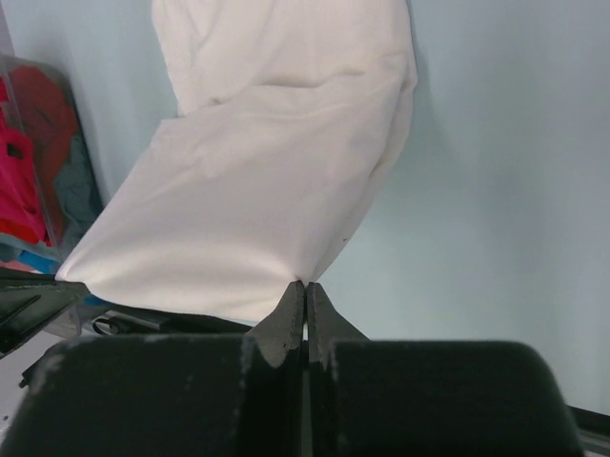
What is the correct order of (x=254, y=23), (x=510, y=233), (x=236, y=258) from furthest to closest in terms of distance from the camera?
(x=254, y=23), (x=510, y=233), (x=236, y=258)

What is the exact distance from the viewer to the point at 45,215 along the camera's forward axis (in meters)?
0.518

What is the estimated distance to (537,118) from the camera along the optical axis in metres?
0.211

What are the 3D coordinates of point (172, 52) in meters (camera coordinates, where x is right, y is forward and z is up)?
(-0.138, 0.372, 0.179)

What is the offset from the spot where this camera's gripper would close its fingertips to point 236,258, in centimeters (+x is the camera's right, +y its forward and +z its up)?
(-3.6, 4.3, 0.2)

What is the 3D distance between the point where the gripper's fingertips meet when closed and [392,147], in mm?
145

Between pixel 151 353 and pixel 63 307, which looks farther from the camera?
pixel 63 307

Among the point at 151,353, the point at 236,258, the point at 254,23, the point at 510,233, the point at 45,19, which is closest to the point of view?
the point at 151,353

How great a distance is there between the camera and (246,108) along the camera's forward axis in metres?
0.317

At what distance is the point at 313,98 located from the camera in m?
0.282

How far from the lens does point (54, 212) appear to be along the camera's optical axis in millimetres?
531

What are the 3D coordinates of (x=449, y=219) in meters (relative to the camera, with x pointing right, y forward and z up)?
(0.099, 0.262, 0.008)

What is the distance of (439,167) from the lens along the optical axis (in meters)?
0.254

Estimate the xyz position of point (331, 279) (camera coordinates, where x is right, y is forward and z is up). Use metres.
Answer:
(0.006, 0.108, -0.014)

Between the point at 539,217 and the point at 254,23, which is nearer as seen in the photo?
the point at 539,217

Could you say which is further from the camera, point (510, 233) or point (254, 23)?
point (254, 23)

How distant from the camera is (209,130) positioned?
0.334 meters

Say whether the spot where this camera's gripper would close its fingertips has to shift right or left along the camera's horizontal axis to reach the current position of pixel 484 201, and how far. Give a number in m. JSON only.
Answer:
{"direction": "right", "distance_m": 0.116}

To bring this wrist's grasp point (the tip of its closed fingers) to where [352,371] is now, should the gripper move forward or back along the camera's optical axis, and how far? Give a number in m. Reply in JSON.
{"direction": "back", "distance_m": 0.117}

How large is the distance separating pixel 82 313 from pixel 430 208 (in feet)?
1.707

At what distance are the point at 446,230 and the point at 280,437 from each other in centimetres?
23.0

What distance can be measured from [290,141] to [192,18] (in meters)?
0.163

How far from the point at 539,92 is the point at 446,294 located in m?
0.149

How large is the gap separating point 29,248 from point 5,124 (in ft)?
0.605

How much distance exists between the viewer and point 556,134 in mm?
209

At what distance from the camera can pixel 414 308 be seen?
12.02 inches
